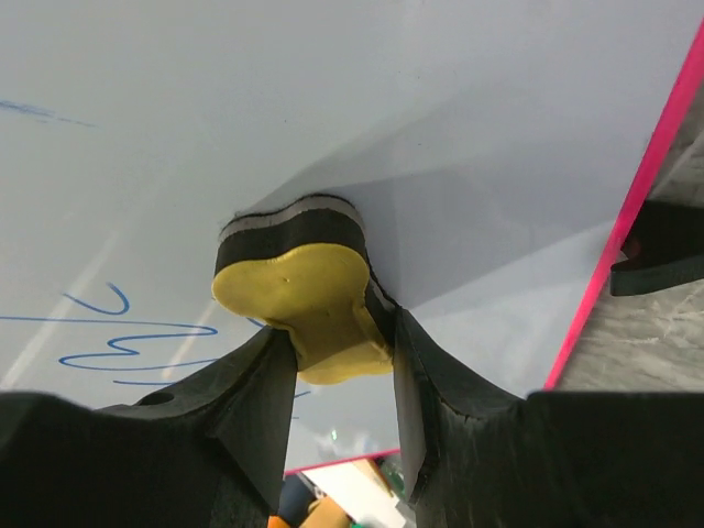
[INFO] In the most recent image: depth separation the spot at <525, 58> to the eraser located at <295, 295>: 0.021 m
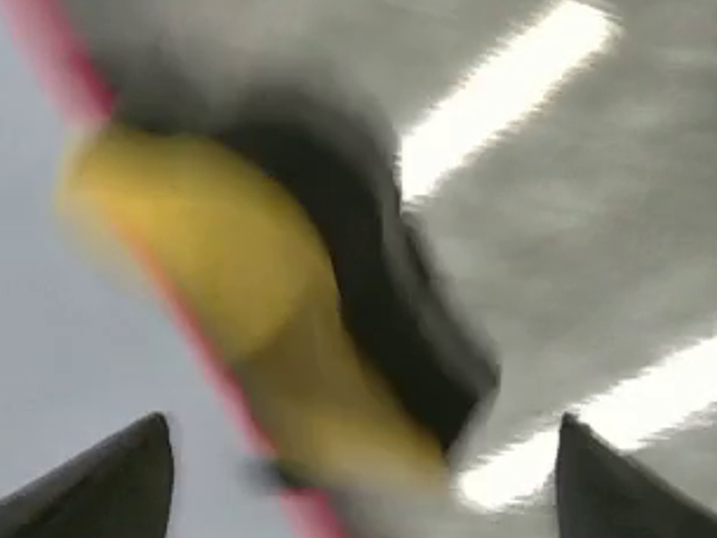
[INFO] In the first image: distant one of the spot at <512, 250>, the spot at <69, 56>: the spot at <512, 250>
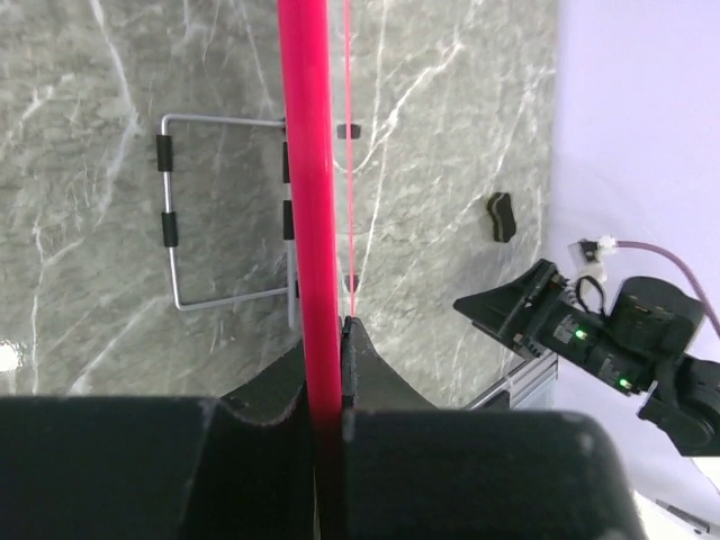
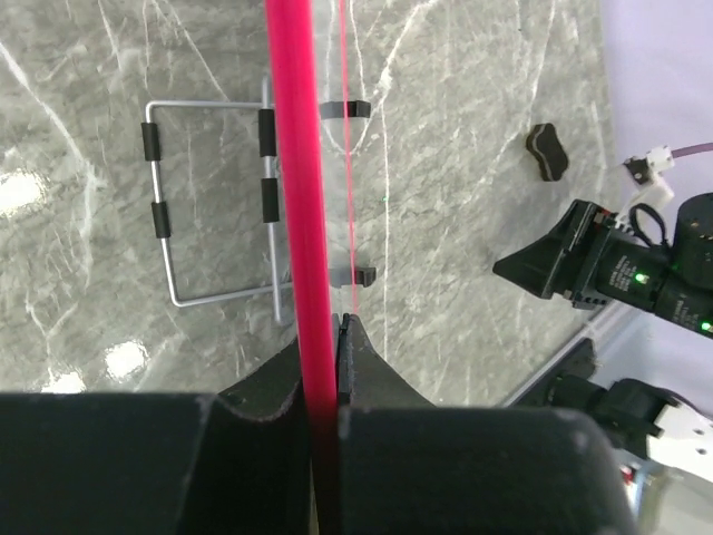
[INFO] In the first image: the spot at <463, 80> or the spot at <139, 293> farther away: the spot at <139, 293>
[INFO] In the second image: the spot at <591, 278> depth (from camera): 0.272 m
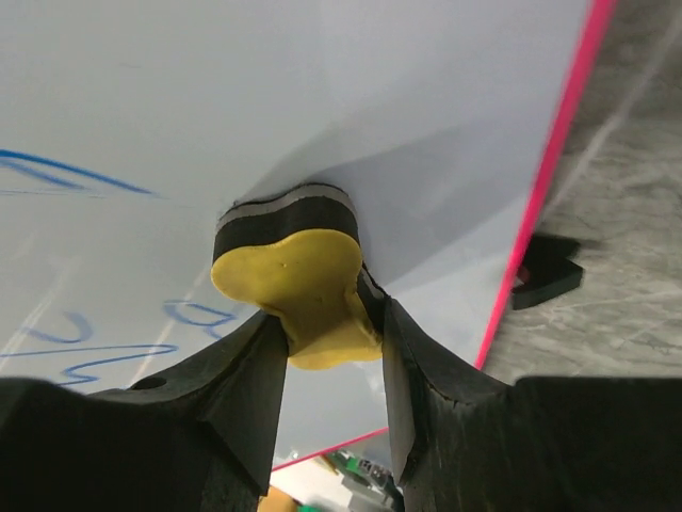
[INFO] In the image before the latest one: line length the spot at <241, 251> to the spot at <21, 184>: 0.152 m
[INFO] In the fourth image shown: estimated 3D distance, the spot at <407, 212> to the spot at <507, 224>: 0.160 m
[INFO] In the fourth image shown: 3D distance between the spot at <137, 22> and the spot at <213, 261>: 0.175 m
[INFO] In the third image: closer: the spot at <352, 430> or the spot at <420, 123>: the spot at <352, 430>
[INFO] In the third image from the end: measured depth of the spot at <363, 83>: 0.440 m
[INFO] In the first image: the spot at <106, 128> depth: 0.090 m
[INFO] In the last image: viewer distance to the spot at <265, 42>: 0.086 m
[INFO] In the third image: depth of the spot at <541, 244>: 0.754 m
